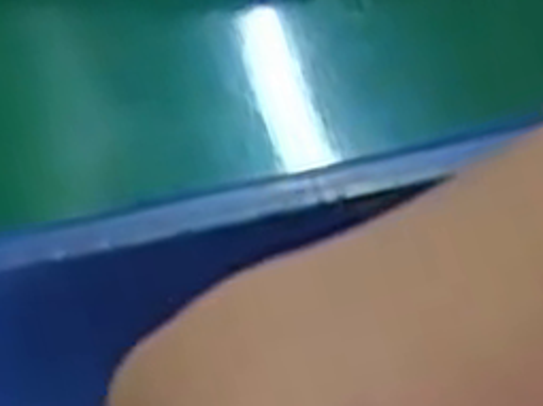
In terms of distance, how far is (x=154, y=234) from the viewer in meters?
0.284

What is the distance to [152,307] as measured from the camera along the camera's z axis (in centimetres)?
28.6

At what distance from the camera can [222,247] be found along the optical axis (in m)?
0.286

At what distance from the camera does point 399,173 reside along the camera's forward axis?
29.1cm

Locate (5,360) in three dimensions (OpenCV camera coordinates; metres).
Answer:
(-0.045, 0.027, 0.284)

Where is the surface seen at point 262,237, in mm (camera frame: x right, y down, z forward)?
(-1, 6, 286)

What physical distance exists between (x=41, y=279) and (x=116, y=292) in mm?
13

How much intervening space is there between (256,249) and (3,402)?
0.051 metres

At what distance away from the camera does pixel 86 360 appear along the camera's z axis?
285 mm

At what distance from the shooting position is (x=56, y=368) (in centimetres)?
28.5

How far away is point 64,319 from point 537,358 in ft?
0.536

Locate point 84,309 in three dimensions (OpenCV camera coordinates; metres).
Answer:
(-0.032, 0.018, 0.284)

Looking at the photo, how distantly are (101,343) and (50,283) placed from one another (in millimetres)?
13

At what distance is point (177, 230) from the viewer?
28.5cm

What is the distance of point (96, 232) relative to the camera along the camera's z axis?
0.930 feet

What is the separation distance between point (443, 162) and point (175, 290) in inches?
2.02

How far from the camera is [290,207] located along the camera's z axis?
28.6 cm
